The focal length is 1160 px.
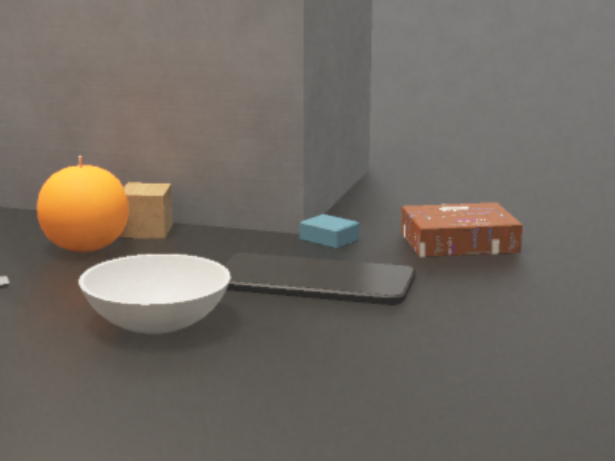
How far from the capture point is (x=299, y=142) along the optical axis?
1.074m

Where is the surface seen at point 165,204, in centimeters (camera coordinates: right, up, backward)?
(-13.3, 2.5, -108.3)

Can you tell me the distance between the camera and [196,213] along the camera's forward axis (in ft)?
3.691

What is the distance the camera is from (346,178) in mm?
1237

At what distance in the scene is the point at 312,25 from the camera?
1067 millimetres

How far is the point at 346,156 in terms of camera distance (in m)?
1.229

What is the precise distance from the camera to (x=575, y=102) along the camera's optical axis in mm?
1718

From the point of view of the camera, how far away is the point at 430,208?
42.72 inches

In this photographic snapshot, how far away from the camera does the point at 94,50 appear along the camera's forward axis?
43.58 inches

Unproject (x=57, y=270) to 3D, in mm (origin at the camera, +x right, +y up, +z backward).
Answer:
(-216, -35, -995)

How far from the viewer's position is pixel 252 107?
3.536ft

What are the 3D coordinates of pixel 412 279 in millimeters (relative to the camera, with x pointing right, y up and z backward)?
(85, -40, -961)
